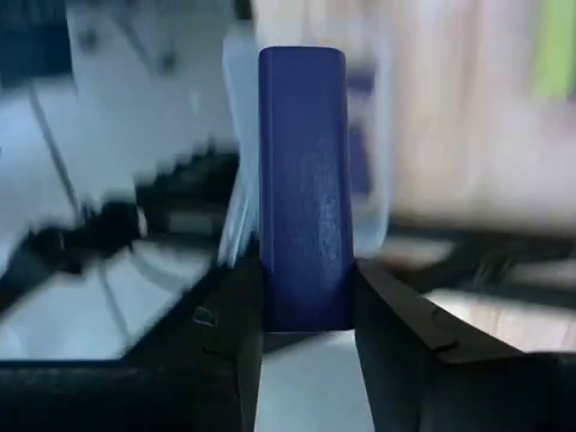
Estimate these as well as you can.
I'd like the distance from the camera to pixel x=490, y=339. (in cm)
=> 7 cm
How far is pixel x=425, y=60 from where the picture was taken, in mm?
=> 315 mm
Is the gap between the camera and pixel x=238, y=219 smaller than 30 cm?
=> No
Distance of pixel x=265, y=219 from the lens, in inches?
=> 4 in
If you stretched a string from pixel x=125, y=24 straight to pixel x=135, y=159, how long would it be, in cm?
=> 55 cm
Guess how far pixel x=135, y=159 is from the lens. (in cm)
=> 172 cm
